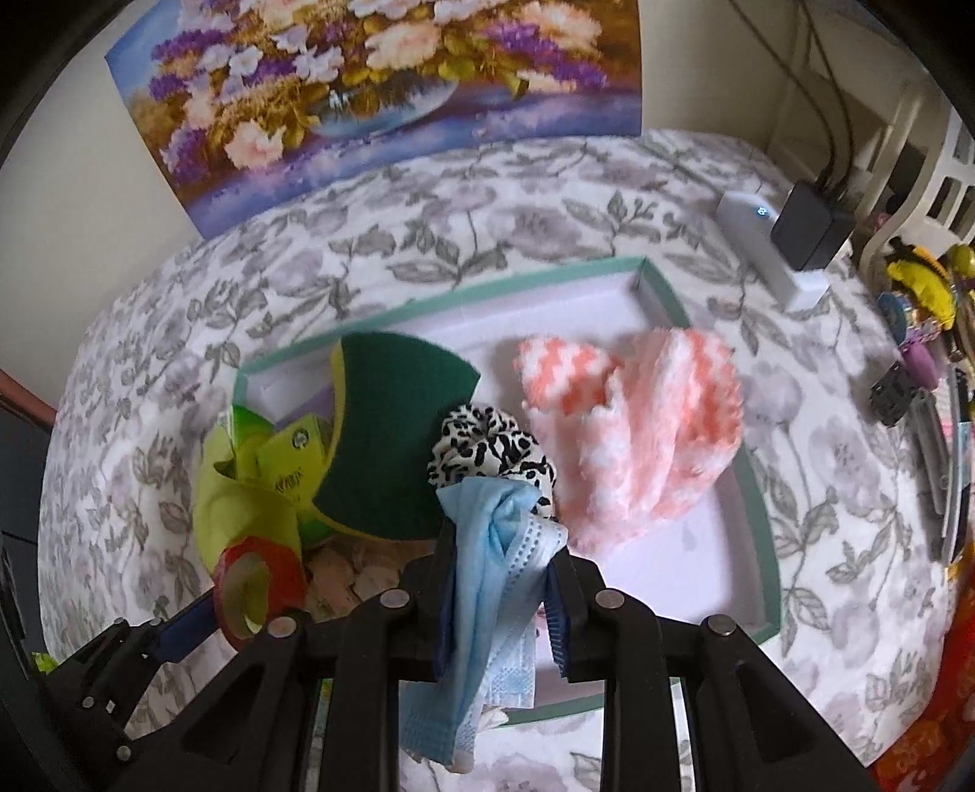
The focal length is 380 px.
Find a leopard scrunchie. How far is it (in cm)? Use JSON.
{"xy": [488, 445], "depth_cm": 14.3}
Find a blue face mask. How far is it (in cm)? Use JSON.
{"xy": [500, 549], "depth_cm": 9.8}
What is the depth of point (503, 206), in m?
0.28
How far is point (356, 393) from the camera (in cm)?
15.9
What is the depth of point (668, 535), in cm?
17.8
